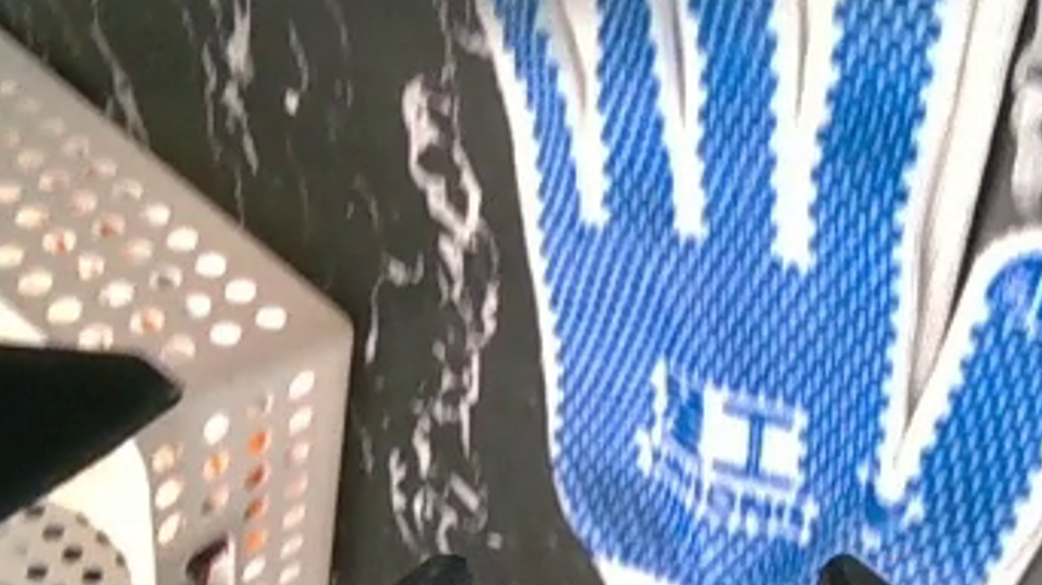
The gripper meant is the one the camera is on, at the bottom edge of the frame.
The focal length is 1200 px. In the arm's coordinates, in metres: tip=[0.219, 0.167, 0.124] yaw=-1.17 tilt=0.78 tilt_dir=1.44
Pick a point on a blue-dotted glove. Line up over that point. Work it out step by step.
Blue-dotted glove: pixel (754, 25)
Spot straight below the gripper: (1006, 334)
Offset right in the image ≈ -0.056 m
Offset up in the image ≈ 0.048 m
Image right, in the arm's axes = (cos(yaw), sin(yaw)) = (cos(-1.17), sin(-1.17)) = (0.390, -0.921)
Image up, in the arm's axes = (-sin(yaw), cos(yaw)) = (0.921, 0.390)
Move = offset right × image right + offset up × image up = -0.056 × (0.390, -0.921) + 0.048 × (0.921, 0.390) = (0.022, 0.070) m
New position = tip + move = (0.219, 0.167) + (0.022, 0.070) = (0.241, 0.237) m
Distance to move = √(0.022² + 0.070²) = 0.073 m
Lined up before the move (within 0.02 m)? 0.073 ≥ 0.02, so no
